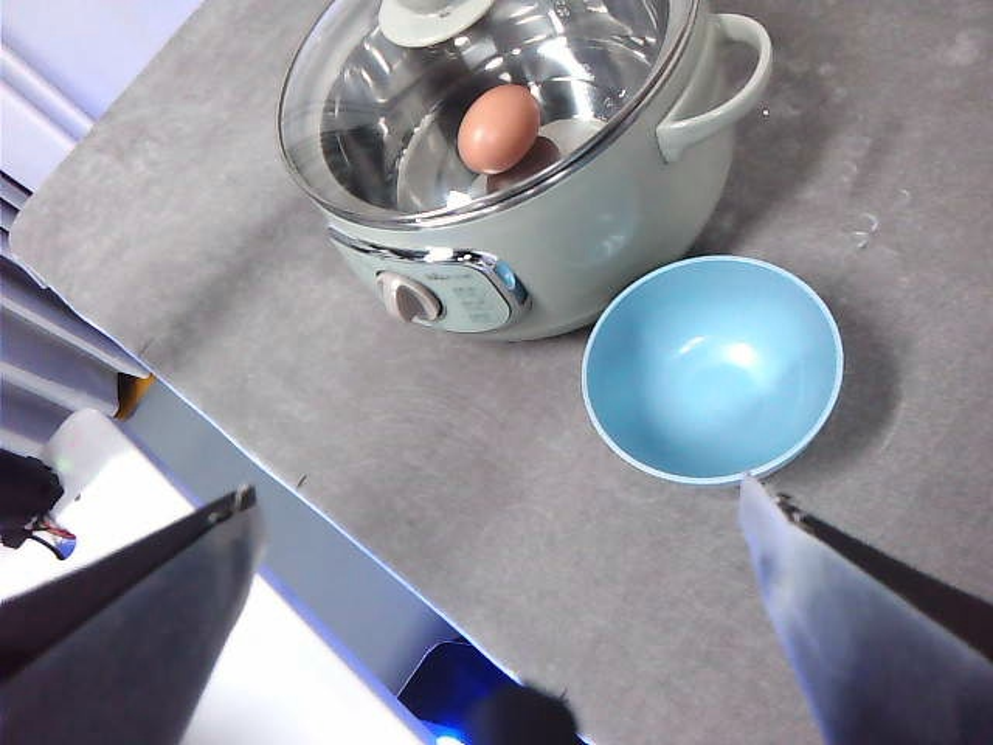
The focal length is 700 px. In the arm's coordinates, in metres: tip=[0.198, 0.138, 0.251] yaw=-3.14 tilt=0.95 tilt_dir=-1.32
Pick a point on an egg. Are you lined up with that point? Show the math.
Egg: at (500, 128)
Spot straight below the gripper: (673, 678)
Error right in the image ≈ -0.057 m
Error up in the image ≈ 0.294 m
Image right, in the arm's axes = (cos(yaw), sin(yaw)) = (cos(-3.14), sin(-3.14)) = (-1.000, -0.002)
Image up, in the arm's axes = (-sin(yaw), cos(yaw)) = (0.002, -1.000)
Move = error right × image right + error up × image up = -0.057 × (-1.000, -0.002) + 0.294 × (0.002, -1.000) = (0.058, -0.294) m
Goal = tip + move = (0.198, 0.138) + (0.058, -0.294) = (0.256, -0.156) m
Distance to move = √(0.058² + (-0.294)²) = 0.300 m
Lined up (within 0.02 m)? 0.300 ≥ 0.02, so no
